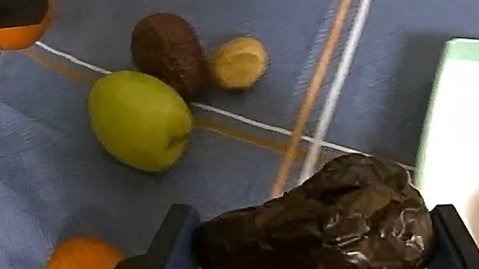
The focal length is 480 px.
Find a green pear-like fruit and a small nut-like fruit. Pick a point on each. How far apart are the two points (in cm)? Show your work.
Green pear-like fruit: at (142, 119), depth ≈ 18.7 cm
Small nut-like fruit: at (238, 63), depth ≈ 21.2 cm
Offset in the image plane ≈ 4.3 cm
Depth offset = 21.2 - 18.7 = 2.5 cm
Straight-line distance = sqrt(offset in the image plane^2 + depth offset^2) = sqrt(4.3^2 + 2.5^2) = 5.0 cm
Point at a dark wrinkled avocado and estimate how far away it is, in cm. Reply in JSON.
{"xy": [351, 230], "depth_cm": 9.3}
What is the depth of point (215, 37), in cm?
23.9
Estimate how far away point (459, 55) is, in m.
0.20
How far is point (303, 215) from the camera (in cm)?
9.7
